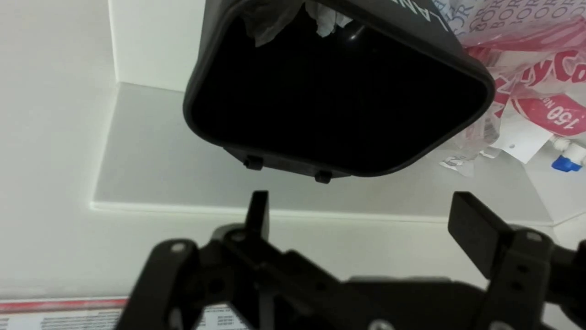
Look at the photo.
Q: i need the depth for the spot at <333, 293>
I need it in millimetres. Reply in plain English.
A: Relative to the camera, the spot at <333, 293> sits at a depth of 82 millimetres.
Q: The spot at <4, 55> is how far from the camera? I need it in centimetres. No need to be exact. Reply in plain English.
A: The spot at <4, 55> has a depth from the camera of 35 centimetres.
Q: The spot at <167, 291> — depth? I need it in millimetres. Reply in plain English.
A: The spot at <167, 291> appears at a camera distance of 88 millimetres.
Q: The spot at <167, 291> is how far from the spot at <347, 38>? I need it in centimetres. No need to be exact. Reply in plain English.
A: Between the spot at <347, 38> and the spot at <167, 291>, the distance is 32 centimetres.
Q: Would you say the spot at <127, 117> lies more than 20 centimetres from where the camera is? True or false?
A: True.
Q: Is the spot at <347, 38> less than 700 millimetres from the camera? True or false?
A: True.
